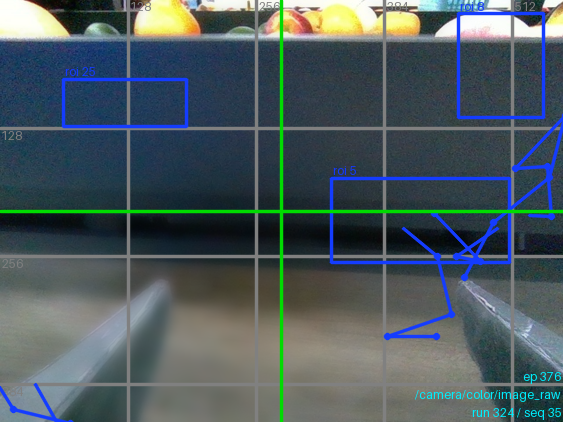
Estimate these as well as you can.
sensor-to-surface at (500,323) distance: 8.2 centimeters
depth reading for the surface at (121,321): 7.9 centimeters
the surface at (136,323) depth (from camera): 8.0 centimeters
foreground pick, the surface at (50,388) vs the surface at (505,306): the surface at (50,388)
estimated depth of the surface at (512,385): 7.9 centimeters
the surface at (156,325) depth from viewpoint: 9.0 centimeters
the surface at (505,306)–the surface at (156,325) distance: 8.8 centimeters
